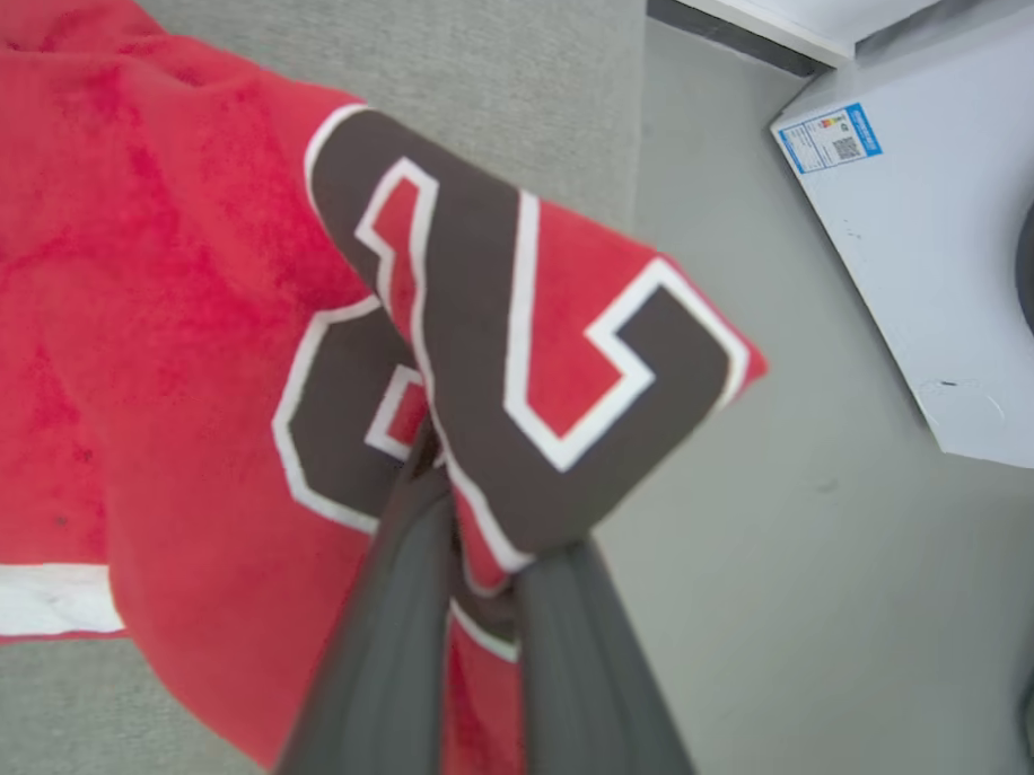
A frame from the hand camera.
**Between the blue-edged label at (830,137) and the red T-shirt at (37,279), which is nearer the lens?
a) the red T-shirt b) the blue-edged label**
a

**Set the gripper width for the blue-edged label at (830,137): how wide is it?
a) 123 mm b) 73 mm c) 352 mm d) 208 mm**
b

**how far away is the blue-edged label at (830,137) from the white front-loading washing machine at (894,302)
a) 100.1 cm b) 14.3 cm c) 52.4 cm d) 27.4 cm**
d

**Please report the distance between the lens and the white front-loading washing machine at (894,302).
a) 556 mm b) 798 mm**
b

